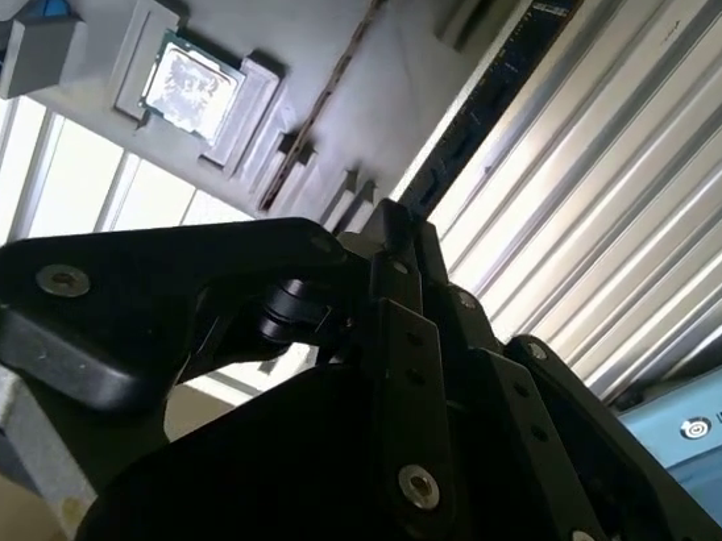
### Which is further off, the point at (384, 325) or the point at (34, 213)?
point at (34, 213)

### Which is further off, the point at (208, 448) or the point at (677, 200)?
point at (677, 200)

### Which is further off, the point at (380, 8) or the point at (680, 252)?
point at (680, 252)

